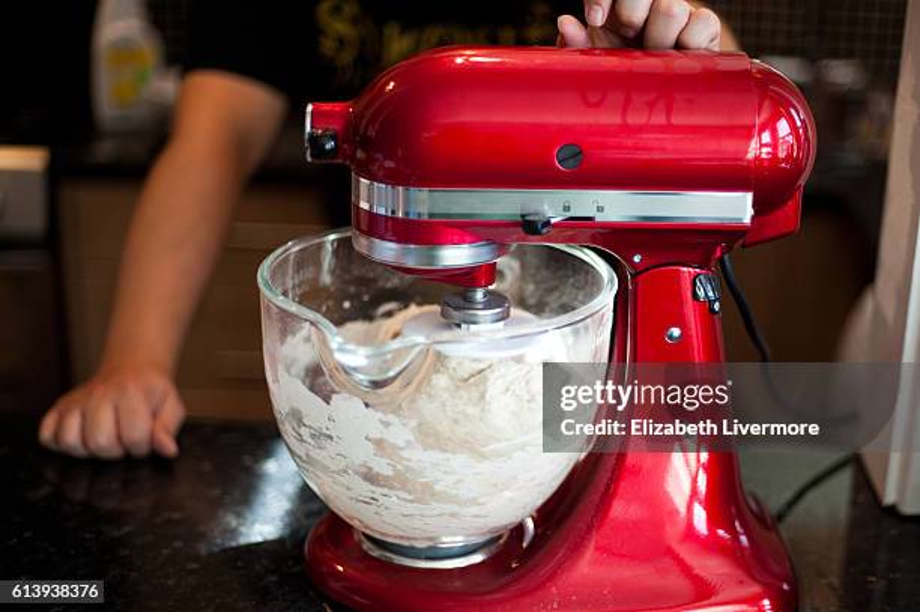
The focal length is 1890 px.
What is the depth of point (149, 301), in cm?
187.4
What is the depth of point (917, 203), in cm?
147.4
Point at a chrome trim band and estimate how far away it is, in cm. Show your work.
Position in the image: (553, 205)
Edge pixels: (352, 199), (752, 208)
Apparent span = √((752 - 352)² + (208 - 199)²) = 400 px
Physical span ≈ 27.0 cm
Distance from the camera = focal length · physical span / apparent span = 1890 · 27.0 / 400 = 127.6 cm
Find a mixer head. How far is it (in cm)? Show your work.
Position in the image: (568, 155)
Edge pixels: (316, 160), (812, 146)
Apparent span = √((812 - 316)² + (160 - 146)²) = 496 px
Physical span ≈ 33.2 cm
Distance from the camera = focal length · physical span / apparent span = 1890 · 33.2 / 496 = 126.5 cm
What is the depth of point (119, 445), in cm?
160.4
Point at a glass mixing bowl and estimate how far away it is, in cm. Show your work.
Position in the image: (424, 387)
Edge pixels: (268, 378), (605, 360)
Apparent span = √((605 - 268)² + (378 - 360)²) = 337 px
Physical span ≈ 23.5 cm
Distance from the camera = focal length · physical span / apparent span = 1890 · 23.5 / 337 = 131.8 cm
